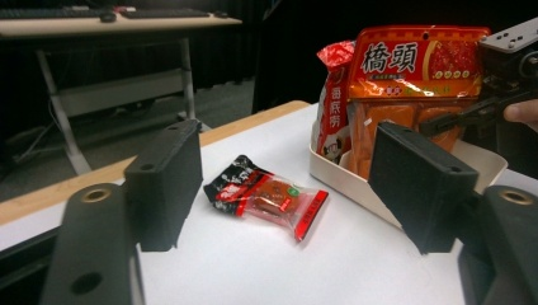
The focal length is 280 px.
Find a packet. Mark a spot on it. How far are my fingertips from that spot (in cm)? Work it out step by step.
Where the fingertips would meet: pixel (280, 140), depth ≈ 10.8 cm
Packet: pixel (267, 193), depth ≈ 37.8 cm
Ahead = object depth - fingertip depth = 37.8 - 10.8 = 27.0 cm
Right of the fingertips ≈ -0.7 cm
Down from the fingertips ≈ 6.1 cm
Total distance = √(ahead² + right² + down²) = √(27.0² + (-0.7)² + 6.1²) = 27.7 cm
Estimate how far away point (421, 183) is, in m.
0.081
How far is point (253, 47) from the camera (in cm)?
276.0
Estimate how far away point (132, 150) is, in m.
1.690
